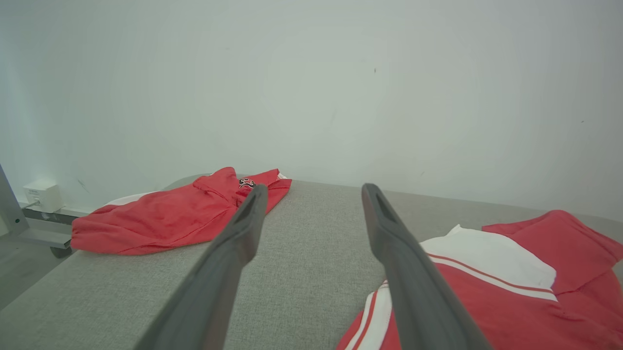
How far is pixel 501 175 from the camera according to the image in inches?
25.26

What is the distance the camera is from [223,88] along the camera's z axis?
0.610 metres

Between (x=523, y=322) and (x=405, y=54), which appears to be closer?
(x=523, y=322)

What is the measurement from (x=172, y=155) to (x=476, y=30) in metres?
0.844

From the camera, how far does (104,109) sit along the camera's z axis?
2.140 ft

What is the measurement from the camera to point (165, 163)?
27.43 inches

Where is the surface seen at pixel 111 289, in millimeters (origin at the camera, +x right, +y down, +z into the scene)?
(-213, 130, 243)

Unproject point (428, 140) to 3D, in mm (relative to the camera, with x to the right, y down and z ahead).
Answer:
(307, -74, 620)

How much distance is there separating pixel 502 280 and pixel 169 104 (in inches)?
30.20

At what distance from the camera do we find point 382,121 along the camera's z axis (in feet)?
2.004

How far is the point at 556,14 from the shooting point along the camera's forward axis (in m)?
0.499

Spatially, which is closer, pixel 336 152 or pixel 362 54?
pixel 362 54

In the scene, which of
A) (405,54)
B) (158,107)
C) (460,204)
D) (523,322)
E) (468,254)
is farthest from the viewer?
(158,107)

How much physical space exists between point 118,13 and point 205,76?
10.25 inches

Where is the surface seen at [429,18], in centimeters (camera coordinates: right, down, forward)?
(26.7, -33.9, 52.4)

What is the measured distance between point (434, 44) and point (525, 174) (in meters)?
0.444

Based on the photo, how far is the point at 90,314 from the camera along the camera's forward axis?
217 mm

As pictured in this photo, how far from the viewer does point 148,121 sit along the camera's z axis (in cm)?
65.5

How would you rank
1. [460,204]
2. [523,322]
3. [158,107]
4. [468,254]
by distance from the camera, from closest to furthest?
[523,322]
[468,254]
[460,204]
[158,107]

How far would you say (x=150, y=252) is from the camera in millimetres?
287

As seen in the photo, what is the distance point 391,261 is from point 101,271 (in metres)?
0.340

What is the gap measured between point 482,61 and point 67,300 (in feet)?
2.716
